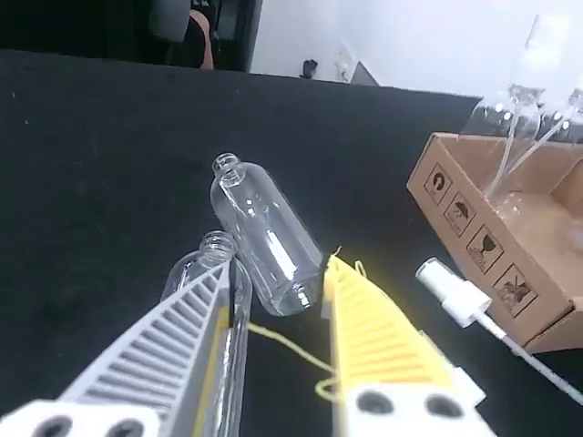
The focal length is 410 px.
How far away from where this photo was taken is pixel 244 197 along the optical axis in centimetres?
23.9

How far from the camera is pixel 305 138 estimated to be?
356 millimetres

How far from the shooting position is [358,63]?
55.04 inches

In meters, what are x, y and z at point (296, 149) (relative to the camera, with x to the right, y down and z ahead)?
(0.014, -0.053, 0.342)

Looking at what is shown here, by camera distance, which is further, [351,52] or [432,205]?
[351,52]

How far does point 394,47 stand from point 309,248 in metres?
1.157

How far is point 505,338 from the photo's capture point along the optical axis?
0.236 meters

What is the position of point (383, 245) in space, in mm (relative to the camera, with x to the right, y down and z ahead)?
(70, 22, 283)

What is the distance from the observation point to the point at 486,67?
918mm

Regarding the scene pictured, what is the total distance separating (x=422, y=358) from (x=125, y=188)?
227 mm

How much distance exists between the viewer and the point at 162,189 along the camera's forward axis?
27.7 centimetres

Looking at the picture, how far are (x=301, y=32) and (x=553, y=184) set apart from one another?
4.632 feet

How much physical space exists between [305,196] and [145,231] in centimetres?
11.5

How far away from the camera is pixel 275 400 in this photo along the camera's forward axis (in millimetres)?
195

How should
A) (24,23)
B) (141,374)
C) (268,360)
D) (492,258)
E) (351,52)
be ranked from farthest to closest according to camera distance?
(351,52), (24,23), (492,258), (268,360), (141,374)

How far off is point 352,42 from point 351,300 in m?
1.478

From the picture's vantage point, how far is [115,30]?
24.41 inches

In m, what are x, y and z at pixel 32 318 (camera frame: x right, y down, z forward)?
(-0.120, 0.051, 0.201)

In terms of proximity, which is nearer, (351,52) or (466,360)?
(466,360)

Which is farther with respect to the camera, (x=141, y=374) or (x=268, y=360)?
(x=268, y=360)

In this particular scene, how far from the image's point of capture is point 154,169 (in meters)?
0.289

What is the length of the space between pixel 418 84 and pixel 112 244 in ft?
3.521

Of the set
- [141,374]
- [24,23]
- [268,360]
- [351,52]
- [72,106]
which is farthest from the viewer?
[351,52]
